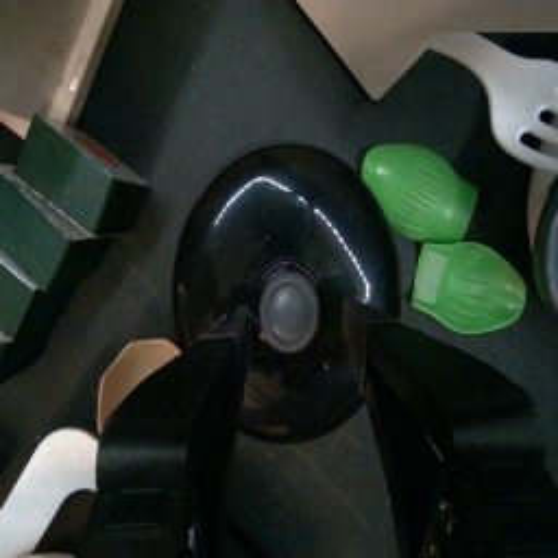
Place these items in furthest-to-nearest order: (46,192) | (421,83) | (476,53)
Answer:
(421,83) > (46,192) > (476,53)

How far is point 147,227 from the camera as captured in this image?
175 millimetres

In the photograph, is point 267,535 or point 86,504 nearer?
point 86,504

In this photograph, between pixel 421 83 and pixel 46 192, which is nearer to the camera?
pixel 46 192

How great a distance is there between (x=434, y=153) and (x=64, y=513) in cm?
21.3

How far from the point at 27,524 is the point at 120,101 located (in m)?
0.15

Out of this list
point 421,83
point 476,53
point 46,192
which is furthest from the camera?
point 421,83

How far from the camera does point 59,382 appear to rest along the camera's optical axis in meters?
0.18

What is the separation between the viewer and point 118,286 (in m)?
0.18

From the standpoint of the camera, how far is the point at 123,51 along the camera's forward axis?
16.8cm

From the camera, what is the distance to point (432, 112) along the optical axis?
0.17 m

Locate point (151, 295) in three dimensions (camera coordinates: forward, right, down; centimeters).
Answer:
(17.7, -6.7, 0.7)

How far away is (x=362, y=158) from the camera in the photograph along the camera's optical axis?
172 mm

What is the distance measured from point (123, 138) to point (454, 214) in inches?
6.55

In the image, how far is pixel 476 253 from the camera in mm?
168

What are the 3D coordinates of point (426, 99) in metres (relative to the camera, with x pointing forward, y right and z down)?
(0.170, 0.073, -0.067)

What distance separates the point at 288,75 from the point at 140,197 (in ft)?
0.28

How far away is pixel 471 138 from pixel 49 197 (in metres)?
0.20

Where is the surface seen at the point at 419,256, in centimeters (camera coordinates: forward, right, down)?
(17.5, 7.1, -0.8)

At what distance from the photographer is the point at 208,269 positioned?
0.515 feet

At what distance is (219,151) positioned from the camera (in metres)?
0.17

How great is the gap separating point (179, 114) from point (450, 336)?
164mm
